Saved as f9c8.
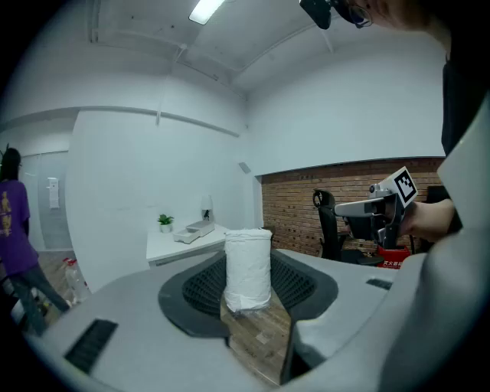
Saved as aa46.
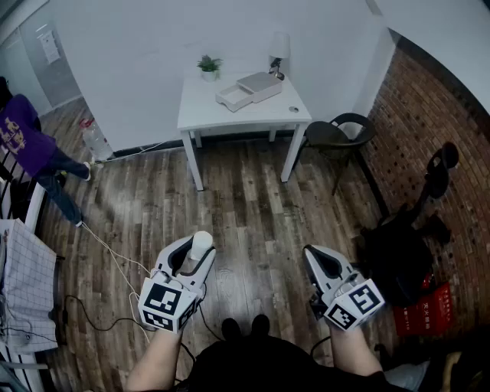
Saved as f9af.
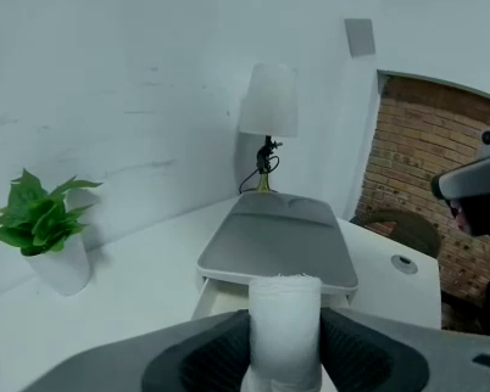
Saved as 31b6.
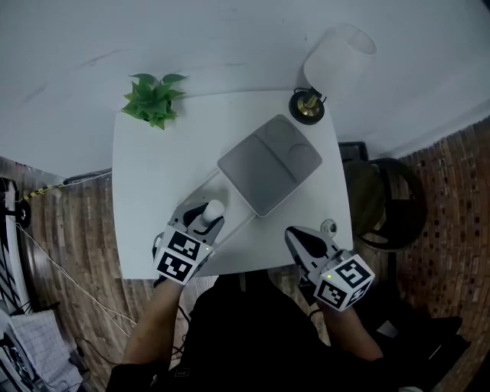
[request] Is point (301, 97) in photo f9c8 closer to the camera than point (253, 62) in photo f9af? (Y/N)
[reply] N
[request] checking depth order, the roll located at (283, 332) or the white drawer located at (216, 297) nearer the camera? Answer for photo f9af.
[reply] roll
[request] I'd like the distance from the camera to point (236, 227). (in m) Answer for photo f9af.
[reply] 0.29
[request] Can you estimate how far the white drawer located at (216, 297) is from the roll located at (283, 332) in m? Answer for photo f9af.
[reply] 0.18
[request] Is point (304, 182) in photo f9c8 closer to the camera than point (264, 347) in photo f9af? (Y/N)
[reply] N
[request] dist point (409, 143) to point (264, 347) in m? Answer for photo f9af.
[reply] 1.36
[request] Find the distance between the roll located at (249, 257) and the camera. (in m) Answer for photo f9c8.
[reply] 0.08
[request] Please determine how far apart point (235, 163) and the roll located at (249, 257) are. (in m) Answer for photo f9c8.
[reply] 1.86
